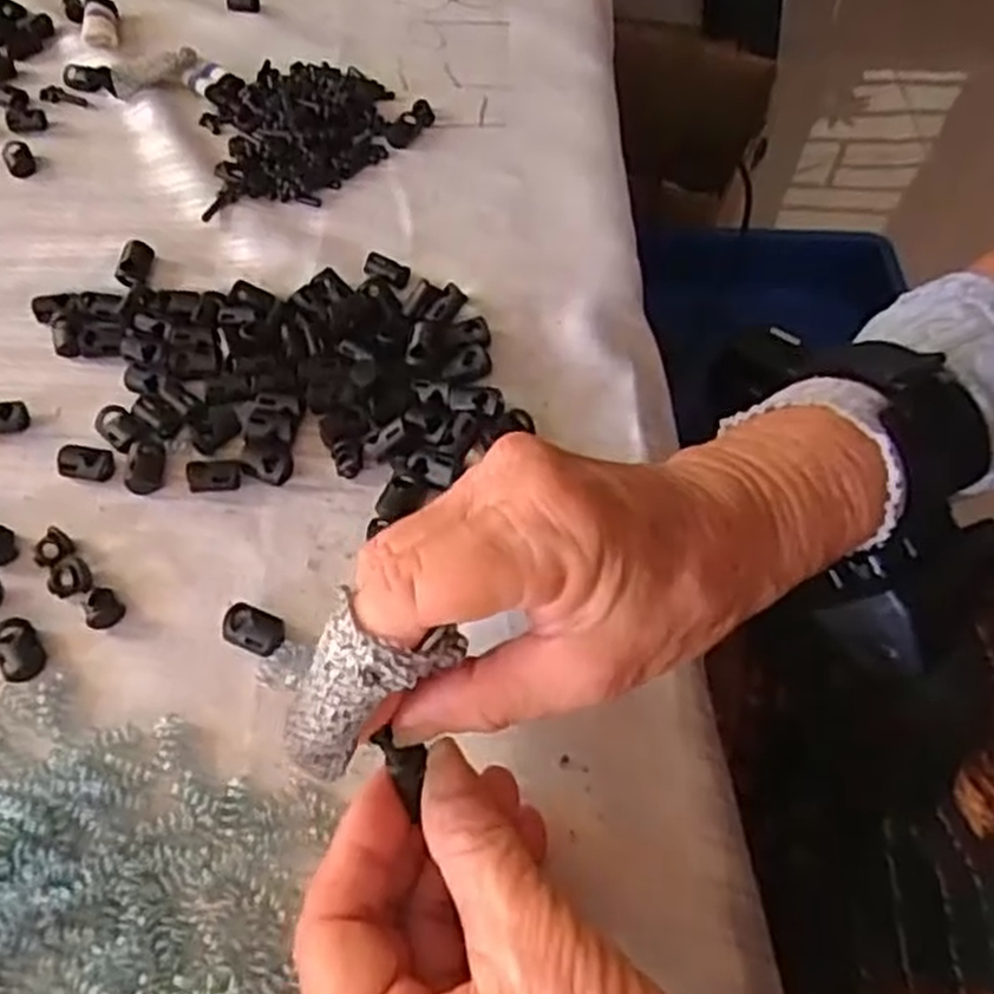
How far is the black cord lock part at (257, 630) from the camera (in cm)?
30.0
